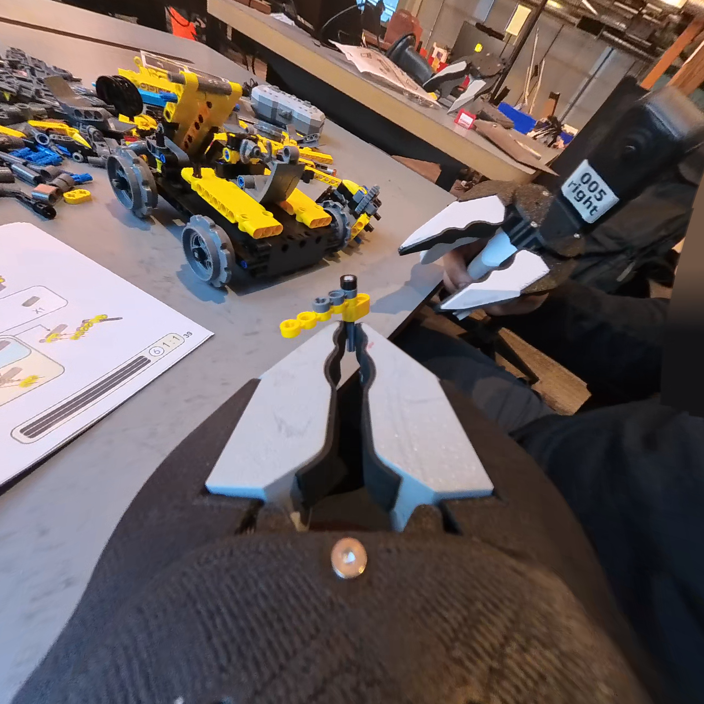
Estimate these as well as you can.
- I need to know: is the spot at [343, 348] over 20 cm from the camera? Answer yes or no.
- No
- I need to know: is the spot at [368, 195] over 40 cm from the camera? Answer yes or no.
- No
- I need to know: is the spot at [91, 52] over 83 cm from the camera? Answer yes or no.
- No
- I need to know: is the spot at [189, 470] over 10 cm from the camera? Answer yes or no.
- No
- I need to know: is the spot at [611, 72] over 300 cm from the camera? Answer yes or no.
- Yes
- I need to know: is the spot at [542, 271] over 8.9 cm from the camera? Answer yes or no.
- Yes
